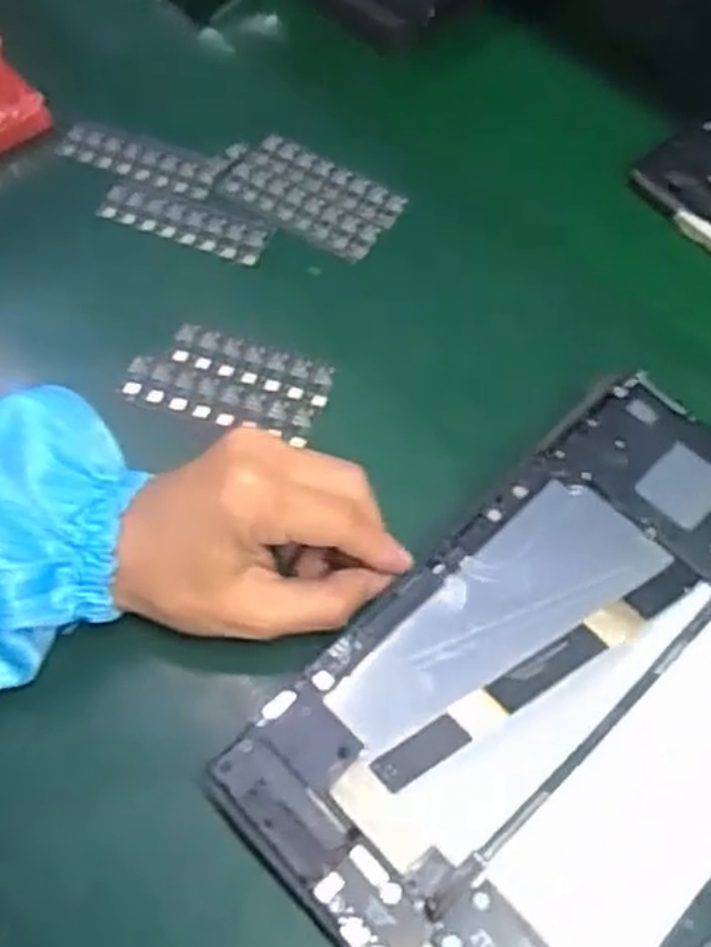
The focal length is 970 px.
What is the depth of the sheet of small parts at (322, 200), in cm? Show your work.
Endpoints: (227, 153), (389, 231)
Actual size ≈ 9.8 cm
Apparent size = √((389 - 227)² + (231 - 153)²) = 180 px
Depth = focal length · actual size / apparent size = 970 · 9.8 / 180 = 52.8 cm
